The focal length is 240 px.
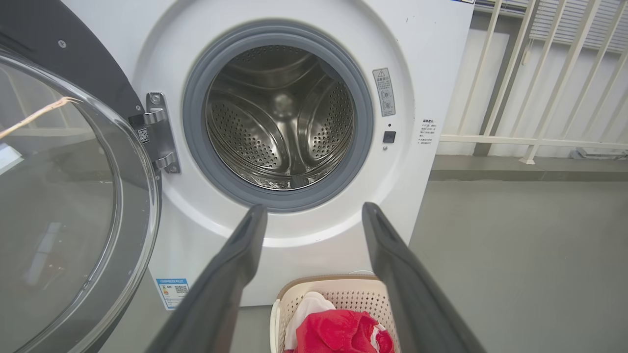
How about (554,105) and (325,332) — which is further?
(554,105)

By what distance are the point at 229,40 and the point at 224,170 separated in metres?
0.227

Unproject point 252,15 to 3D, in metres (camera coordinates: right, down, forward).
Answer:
(-0.089, -0.226, 0.343)

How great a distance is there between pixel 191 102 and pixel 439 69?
1.350 feet

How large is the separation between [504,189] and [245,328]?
1510 mm

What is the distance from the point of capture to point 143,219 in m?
0.284

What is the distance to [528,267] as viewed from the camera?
2.590 feet

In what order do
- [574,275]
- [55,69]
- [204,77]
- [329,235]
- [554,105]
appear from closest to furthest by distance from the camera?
[55,69] < [204,77] < [329,235] < [574,275] < [554,105]

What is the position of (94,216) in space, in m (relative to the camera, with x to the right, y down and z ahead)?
(-0.256, 0.054, 0.272)

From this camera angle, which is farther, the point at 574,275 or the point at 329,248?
the point at 574,275

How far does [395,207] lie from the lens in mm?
505

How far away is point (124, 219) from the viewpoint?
303 millimetres

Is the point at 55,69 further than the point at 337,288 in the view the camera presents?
No

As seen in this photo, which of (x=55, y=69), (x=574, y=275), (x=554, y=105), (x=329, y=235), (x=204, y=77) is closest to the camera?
(x=55, y=69)

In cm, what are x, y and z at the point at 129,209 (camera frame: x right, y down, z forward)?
(-23.6, 4.9, 30.2)

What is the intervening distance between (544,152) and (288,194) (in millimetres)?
2029

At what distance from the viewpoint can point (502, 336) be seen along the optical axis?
568 mm

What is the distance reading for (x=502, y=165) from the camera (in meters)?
1.553

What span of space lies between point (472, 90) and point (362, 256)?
1305mm

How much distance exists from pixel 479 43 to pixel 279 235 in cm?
150.4

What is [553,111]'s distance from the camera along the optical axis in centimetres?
144.9

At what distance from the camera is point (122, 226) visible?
0.302 m

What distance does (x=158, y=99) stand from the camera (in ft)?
1.227
